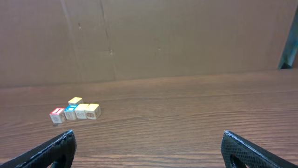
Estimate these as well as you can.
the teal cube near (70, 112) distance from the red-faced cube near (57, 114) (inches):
1.3
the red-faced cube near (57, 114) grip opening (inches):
1.5
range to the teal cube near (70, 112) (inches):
16.2
